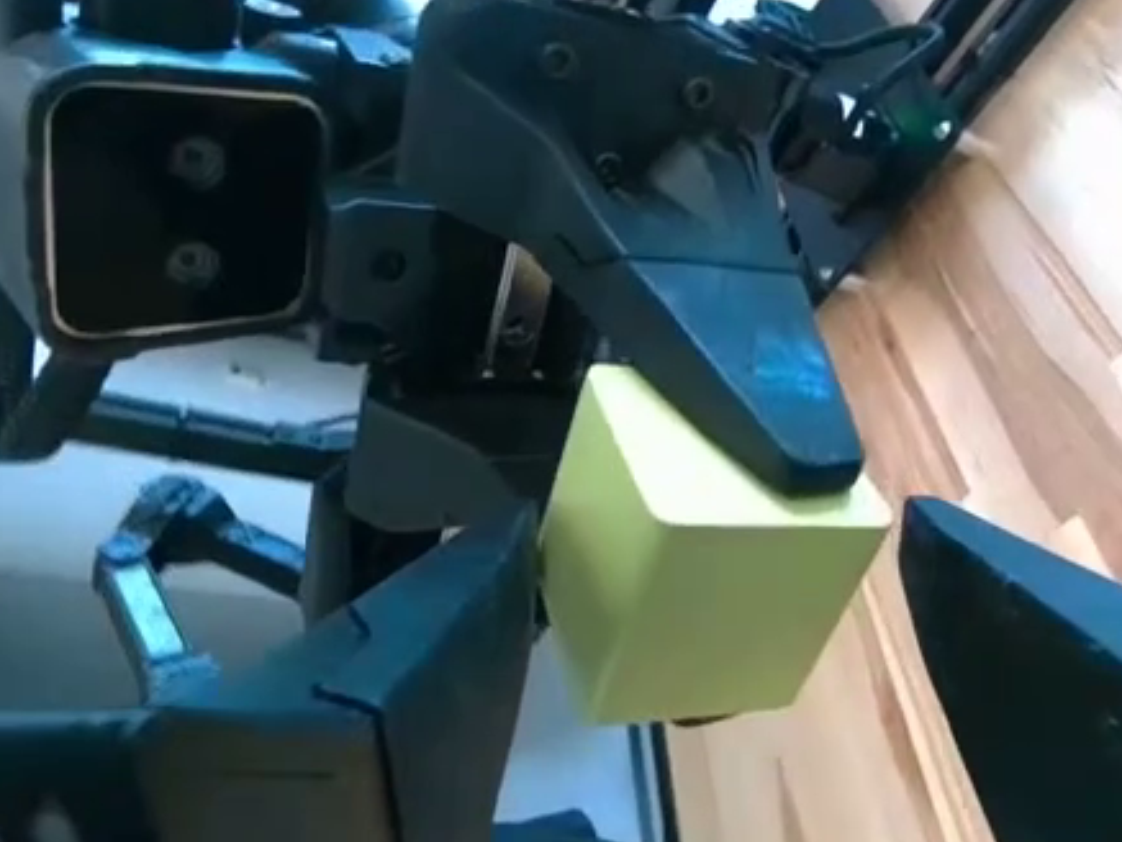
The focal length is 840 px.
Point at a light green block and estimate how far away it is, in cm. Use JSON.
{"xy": [704, 571], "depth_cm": 8.9}
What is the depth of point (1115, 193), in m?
0.371
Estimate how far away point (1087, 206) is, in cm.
38.3
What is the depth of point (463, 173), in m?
0.128
